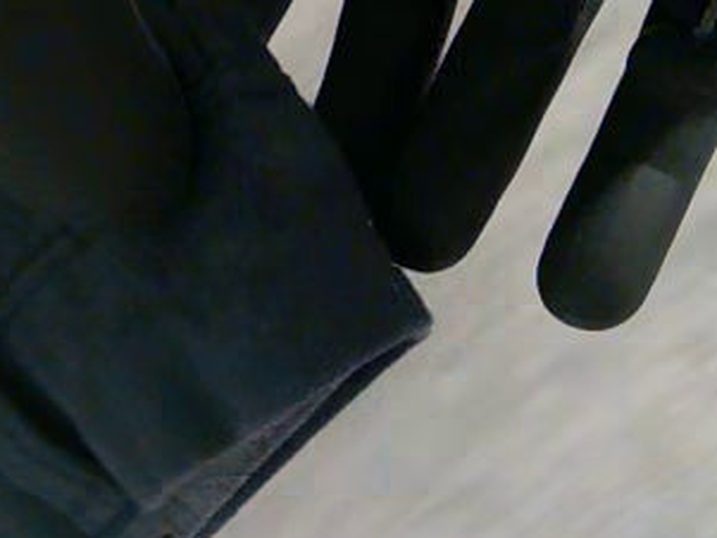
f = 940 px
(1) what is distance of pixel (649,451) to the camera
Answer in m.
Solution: approx. 0.496 m
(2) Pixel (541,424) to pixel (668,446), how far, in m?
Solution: approx. 0.065 m
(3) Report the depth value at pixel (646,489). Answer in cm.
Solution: approx. 49.2 cm
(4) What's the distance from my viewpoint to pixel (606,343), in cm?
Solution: approx. 51.0 cm
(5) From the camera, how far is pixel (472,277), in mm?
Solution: approx. 530 mm
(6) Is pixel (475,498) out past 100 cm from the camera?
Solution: no
